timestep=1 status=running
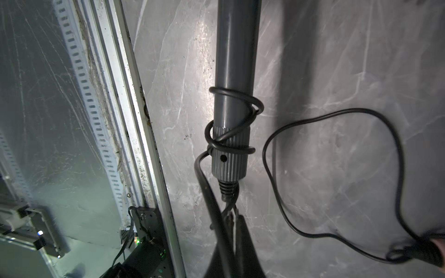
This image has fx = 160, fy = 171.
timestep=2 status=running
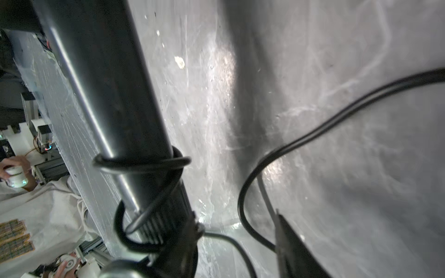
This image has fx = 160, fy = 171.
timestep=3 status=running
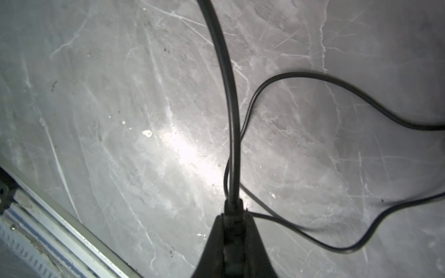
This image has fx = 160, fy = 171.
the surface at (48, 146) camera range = 23.8 cm
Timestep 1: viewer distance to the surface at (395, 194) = 20.5 cm
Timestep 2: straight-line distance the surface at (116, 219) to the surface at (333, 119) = 13.3 cm
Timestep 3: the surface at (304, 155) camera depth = 17.6 cm
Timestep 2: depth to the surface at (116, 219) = 8.5 cm
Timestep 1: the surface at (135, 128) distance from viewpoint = 29.7 cm
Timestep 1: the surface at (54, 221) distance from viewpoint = 47.5 cm
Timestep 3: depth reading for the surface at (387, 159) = 16.3 cm
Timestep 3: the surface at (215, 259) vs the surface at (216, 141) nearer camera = the surface at (215, 259)
